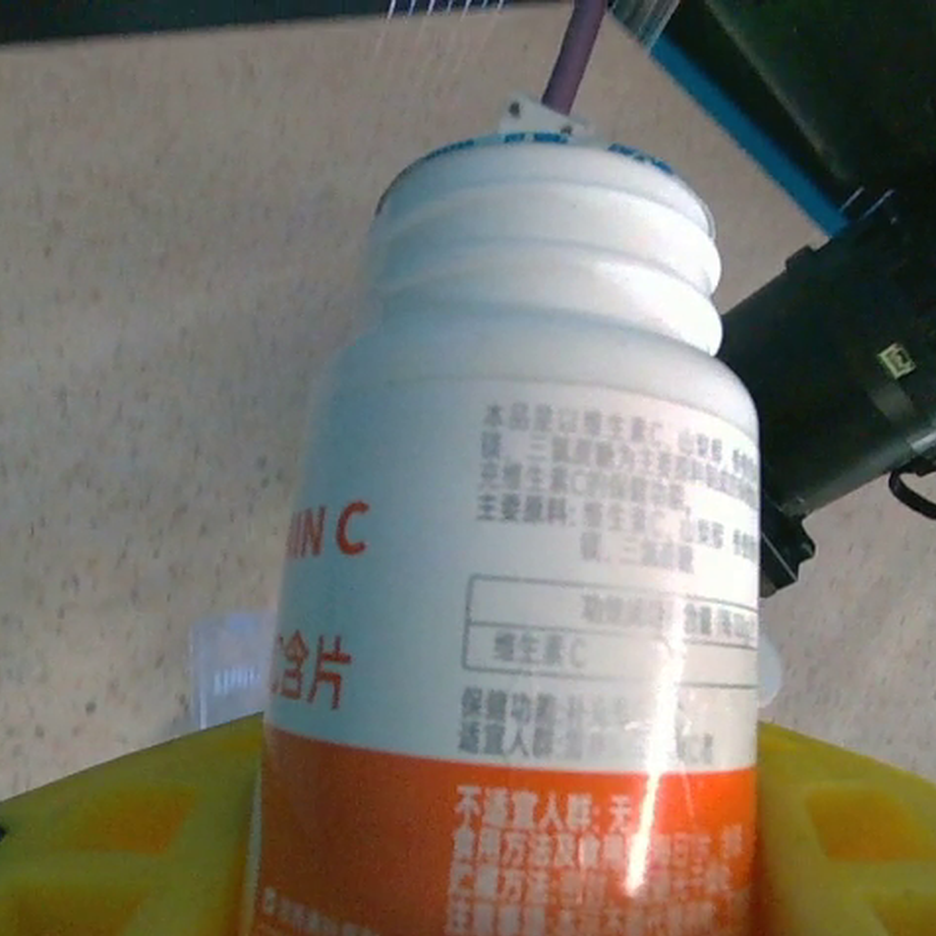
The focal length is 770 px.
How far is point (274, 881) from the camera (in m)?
0.056
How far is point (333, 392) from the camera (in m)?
0.063
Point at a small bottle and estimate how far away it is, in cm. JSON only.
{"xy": [510, 746], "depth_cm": 4.9}
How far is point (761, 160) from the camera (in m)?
0.660
